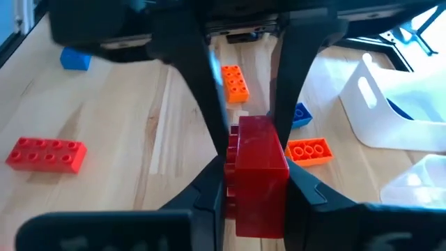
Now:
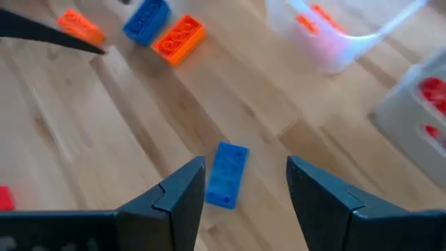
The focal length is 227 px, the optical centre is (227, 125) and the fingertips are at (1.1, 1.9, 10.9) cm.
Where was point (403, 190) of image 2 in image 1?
out of view
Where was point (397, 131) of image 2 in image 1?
out of view
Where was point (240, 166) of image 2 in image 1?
out of view
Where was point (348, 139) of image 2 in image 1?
out of view
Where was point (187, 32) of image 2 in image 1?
[317, 152]
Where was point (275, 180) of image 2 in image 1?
out of view
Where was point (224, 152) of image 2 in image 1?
out of view
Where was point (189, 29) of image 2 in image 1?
[319, 151]
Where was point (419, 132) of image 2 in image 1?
out of view
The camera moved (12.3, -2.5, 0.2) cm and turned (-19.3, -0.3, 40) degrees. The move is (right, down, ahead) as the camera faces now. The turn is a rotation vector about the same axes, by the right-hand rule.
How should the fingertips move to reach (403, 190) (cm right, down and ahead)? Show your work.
Same point in image 1: out of view, so can't triangulate
Depth by eye: about 22.7 cm
Right of the camera: about 17.9 cm
Down from the camera: about 6.6 cm
Offset = (right, down, depth) - fingertips = (17.9, 6.6, 22.7) - (1.1, 1.9, 10.9) = (16.8, 4.7, 11.8) cm
Would closing now pinch that exact spot? no
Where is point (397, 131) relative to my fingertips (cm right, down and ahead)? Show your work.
Same point in image 1: out of view, so can't triangulate
Depth by eye: about 23.2 cm
Right of the camera: about 17.6 cm
Down from the camera: about 0.6 cm
Offset = (right, down, depth) - fingertips = (17.6, 0.6, 23.2) - (1.1, 1.9, 10.9) = (16.5, -1.3, 12.3) cm
Would closing now pinch that exact spot? no
